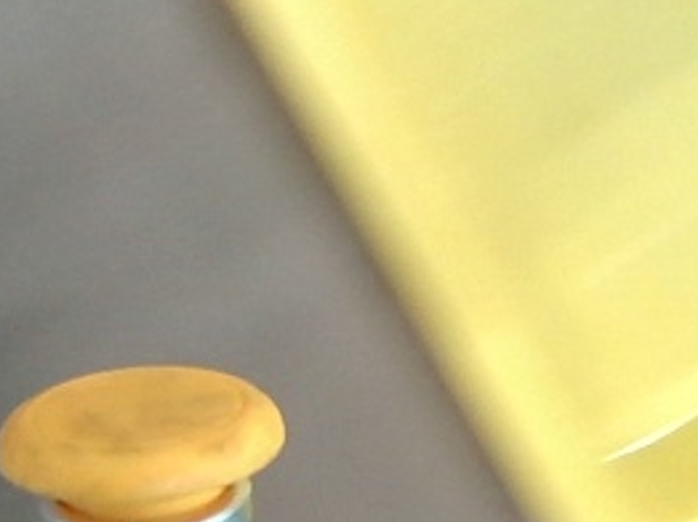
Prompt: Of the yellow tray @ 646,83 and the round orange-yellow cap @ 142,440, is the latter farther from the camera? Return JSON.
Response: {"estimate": false}

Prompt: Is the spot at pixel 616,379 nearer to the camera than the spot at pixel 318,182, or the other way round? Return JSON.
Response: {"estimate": "spot at pixel 318,182"}

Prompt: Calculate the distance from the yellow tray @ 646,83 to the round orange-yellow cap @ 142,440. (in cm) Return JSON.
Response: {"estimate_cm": 21.2}

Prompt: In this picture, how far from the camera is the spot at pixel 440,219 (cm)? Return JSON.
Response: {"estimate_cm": 29.6}

